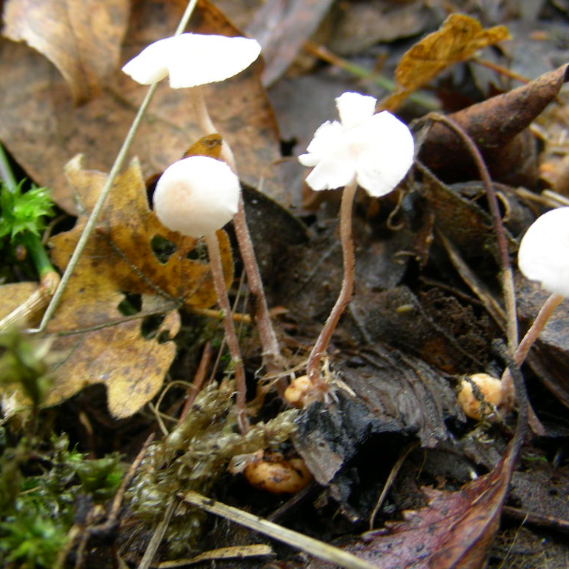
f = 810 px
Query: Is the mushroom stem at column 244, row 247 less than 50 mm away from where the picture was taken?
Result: no
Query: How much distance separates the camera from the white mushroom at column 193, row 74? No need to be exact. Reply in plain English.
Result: Its depth is about 80 mm.
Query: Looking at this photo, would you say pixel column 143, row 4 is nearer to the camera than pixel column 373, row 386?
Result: no
